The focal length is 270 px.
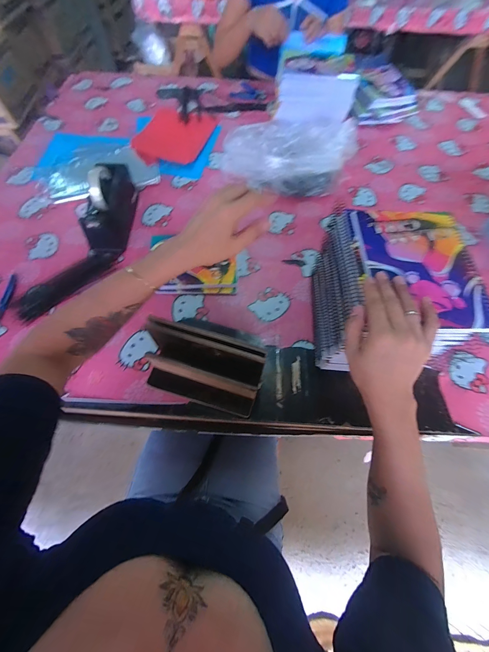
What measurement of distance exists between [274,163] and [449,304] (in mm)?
528

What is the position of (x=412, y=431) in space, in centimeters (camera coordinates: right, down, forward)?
(19.9, 12.6, 31.6)

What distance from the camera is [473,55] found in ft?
5.71

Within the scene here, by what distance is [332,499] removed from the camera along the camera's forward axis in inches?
46.27

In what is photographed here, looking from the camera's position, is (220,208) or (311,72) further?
(311,72)

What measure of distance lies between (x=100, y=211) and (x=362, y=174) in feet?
2.37

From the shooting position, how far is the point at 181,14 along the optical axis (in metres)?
1.57

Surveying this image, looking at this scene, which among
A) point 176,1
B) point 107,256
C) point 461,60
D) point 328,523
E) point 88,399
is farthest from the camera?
point 461,60

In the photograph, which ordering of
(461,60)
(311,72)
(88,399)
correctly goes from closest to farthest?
(88,399)
(311,72)
(461,60)

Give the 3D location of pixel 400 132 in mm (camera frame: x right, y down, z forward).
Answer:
(521, -649, 892)

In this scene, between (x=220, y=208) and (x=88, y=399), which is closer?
(x=220, y=208)

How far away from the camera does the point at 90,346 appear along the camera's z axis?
1.128 ft

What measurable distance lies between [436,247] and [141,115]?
1034mm

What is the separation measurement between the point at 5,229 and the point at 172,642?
0.87m

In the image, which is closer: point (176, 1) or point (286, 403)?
point (286, 403)

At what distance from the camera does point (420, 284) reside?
0.34 m

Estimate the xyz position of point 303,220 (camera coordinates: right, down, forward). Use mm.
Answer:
(154, -274, 691)

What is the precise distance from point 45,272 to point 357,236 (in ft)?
2.14

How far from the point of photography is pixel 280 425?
48.0 cm

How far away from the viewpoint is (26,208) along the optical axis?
69.6cm

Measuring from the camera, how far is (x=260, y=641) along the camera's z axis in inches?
7.44

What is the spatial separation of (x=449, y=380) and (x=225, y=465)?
0.49 metres

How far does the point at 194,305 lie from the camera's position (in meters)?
0.57
